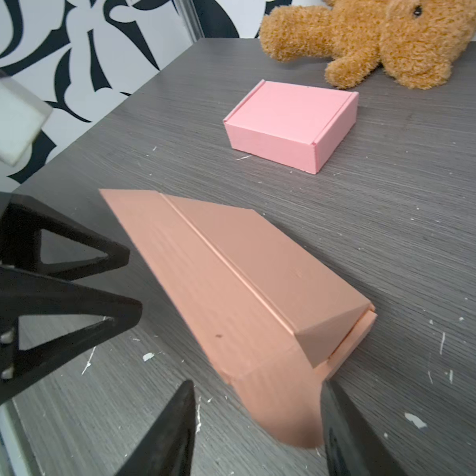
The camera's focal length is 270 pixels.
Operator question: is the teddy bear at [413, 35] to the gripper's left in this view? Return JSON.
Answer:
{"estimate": false}
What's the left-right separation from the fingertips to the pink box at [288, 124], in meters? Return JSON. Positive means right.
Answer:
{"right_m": 0.041}
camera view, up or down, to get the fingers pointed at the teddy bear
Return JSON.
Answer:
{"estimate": "up"}
